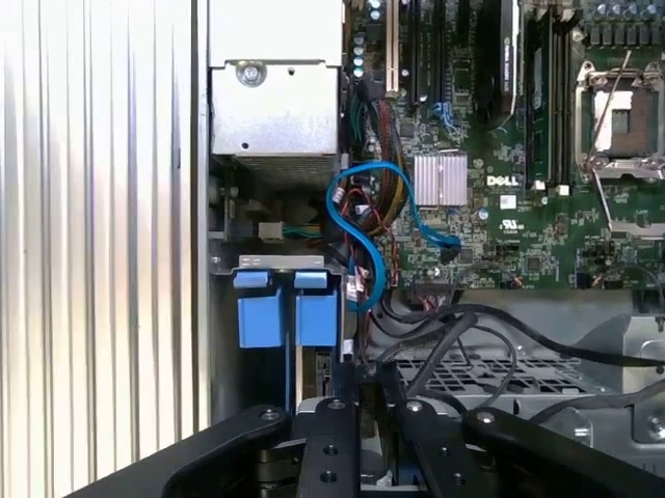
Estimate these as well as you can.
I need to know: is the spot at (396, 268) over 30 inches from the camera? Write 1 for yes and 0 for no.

0

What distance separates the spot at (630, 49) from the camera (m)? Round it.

0.33 meters

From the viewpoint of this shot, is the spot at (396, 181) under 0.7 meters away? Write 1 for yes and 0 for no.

1

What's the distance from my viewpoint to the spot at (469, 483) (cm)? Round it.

8 centimeters

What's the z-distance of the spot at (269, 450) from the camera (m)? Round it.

0.10 meters

